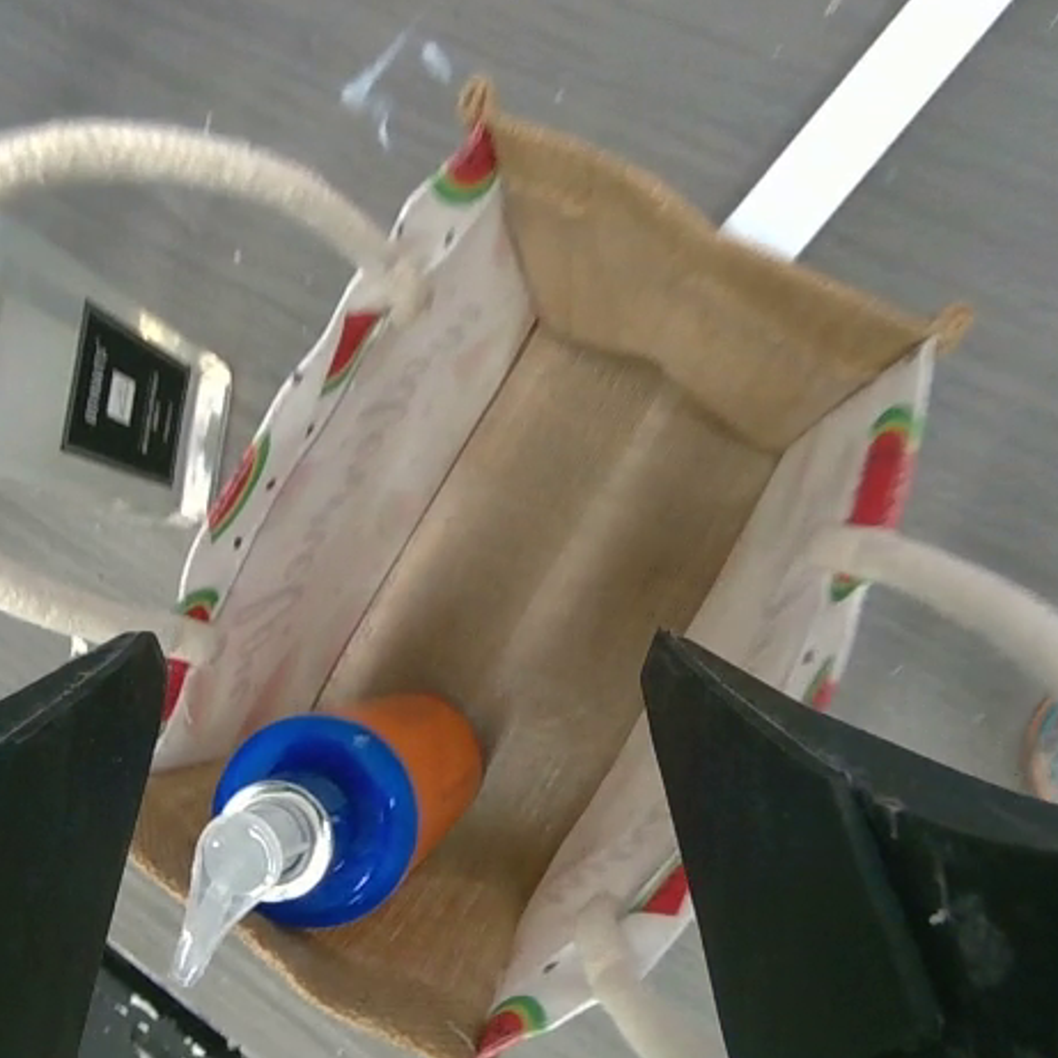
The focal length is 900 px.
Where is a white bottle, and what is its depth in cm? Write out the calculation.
Pixel: (37, 377)
Edges: (37, 487), (86, 270)
Span in pixels = sqrt((86 - 37)^2 + (487 - 270)^2) = 222 px
Actual span ≈ 7.1 cm
Depth = focal length * actual span / span in pixels = 900 * 7.1 / 222 = 28.8 cm
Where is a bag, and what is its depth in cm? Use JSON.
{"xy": [572, 423], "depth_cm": 36.7}
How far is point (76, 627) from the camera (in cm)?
19.7
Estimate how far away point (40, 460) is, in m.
0.276
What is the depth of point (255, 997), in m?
0.372
